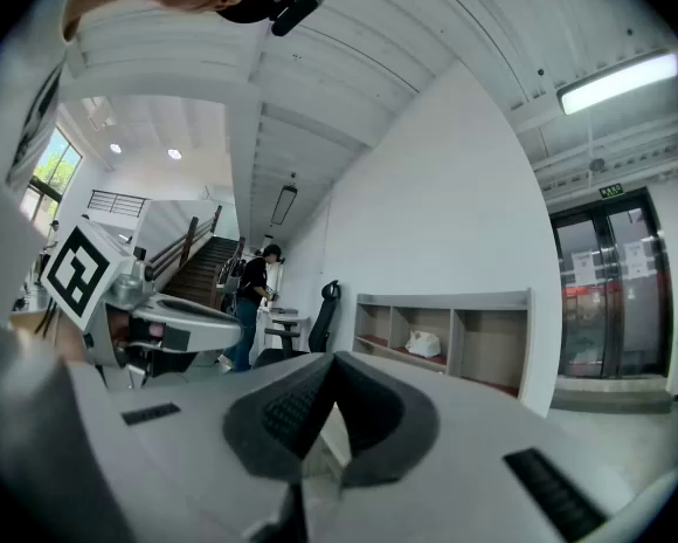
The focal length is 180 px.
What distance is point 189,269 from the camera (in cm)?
385.8

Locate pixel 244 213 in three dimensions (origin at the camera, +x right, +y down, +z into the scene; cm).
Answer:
(-189.3, -116.3, 319.1)

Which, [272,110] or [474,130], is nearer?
[474,130]

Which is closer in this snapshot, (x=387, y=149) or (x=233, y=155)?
(x=387, y=149)

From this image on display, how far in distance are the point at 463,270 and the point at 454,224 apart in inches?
8.77

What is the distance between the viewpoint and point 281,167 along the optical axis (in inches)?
81.79

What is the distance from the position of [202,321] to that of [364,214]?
1466mm

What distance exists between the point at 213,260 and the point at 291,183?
12.497 feet

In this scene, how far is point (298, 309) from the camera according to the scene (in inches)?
105.73

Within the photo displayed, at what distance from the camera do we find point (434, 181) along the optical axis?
83.8cm

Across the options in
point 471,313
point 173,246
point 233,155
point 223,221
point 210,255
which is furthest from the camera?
point 223,221

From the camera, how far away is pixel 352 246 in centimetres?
153.7

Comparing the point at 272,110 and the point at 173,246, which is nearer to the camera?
the point at 272,110

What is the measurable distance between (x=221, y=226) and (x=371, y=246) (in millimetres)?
6805

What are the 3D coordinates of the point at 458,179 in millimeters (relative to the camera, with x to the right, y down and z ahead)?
(581, -437, 704)

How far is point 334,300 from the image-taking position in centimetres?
142.3

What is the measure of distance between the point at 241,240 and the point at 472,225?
501.5 centimetres

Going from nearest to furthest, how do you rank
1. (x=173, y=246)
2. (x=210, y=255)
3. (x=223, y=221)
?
(x=173, y=246)
(x=210, y=255)
(x=223, y=221)

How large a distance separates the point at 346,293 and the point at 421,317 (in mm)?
754

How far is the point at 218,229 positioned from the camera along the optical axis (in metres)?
5.833

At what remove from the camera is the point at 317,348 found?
4.321 ft

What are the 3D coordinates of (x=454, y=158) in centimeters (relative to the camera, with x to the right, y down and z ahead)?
(59.7, -57.3, 72.4)

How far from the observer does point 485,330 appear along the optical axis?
1.745 ft
